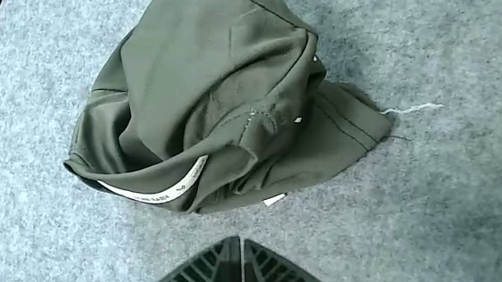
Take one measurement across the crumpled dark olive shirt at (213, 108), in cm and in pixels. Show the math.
True size ≈ 13.3 cm
Opposite edges: (120, 196), (304, 23)
Apparent size = sqrt((304 - 120)^2 + (196 - 23)^2) = 253 px
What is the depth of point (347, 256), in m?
0.220
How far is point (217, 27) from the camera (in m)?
0.184
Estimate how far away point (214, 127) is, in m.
0.187
